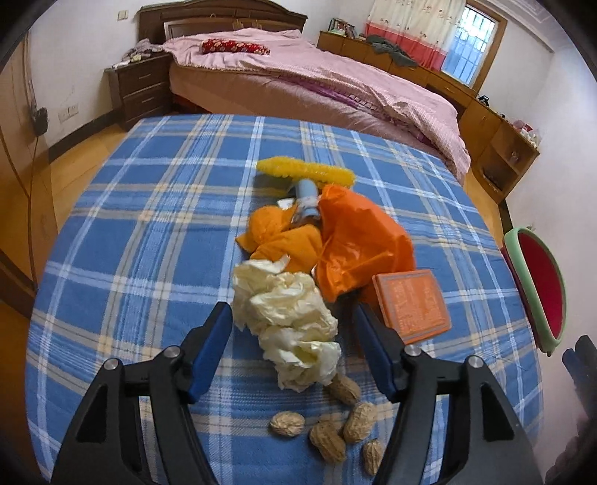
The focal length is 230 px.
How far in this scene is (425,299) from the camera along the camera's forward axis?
121mm

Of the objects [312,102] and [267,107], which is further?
[267,107]

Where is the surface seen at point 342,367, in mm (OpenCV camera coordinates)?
(30, 78, 132)

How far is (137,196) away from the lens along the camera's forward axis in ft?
0.59

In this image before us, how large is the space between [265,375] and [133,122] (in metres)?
1.80

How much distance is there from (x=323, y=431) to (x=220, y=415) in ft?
0.19

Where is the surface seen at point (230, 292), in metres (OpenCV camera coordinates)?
(-0.044, 0.031, 0.148)

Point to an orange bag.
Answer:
[358,246]

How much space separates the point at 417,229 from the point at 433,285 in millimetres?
115

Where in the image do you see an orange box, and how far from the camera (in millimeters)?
[412,300], 118 millimeters

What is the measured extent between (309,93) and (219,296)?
0.94 meters

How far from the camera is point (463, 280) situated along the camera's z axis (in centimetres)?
19.5

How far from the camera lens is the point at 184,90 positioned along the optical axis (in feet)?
3.69

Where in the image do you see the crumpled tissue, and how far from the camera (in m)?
(289, 317), 0.101 m

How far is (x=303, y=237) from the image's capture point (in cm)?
13.4

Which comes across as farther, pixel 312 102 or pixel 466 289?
pixel 312 102

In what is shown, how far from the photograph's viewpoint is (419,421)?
0.04 metres

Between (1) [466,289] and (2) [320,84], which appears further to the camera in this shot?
(2) [320,84]

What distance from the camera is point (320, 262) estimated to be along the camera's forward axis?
0.451 ft

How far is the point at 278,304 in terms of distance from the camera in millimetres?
104
